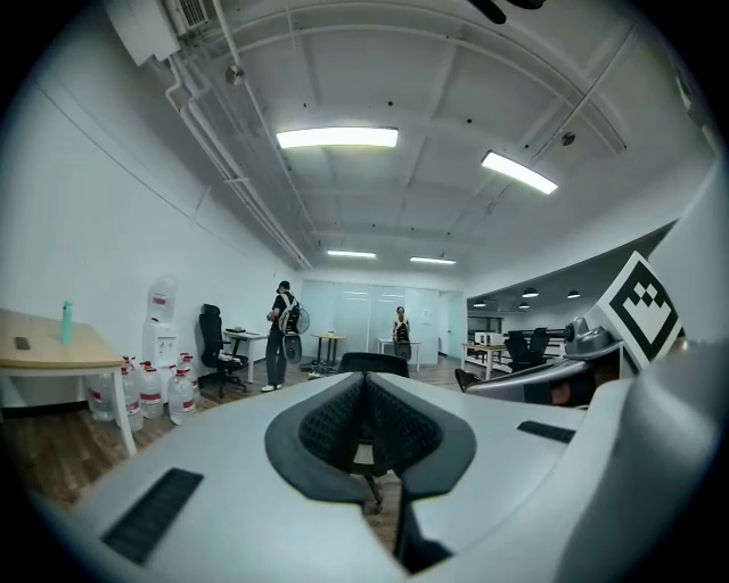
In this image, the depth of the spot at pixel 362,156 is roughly 289.0 centimeters.
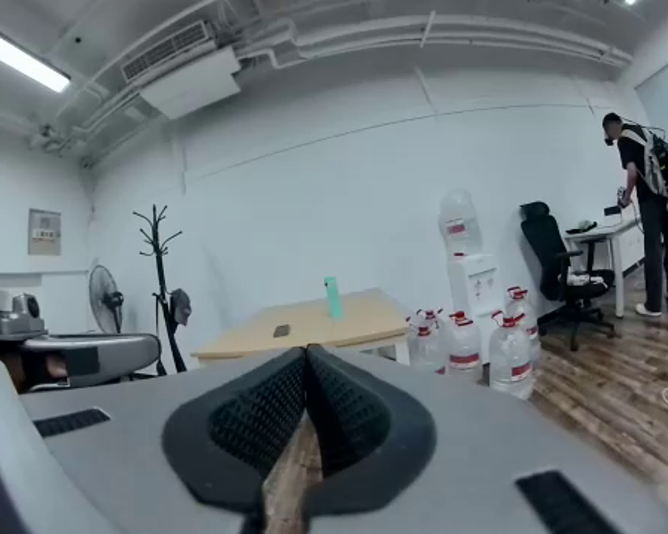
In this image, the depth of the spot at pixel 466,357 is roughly 159.2 centimeters.
